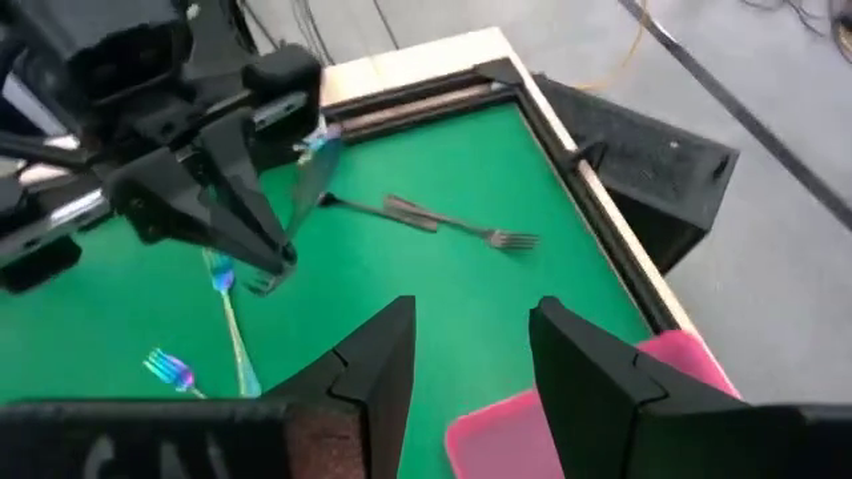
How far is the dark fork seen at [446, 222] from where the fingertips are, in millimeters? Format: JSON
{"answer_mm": 442}

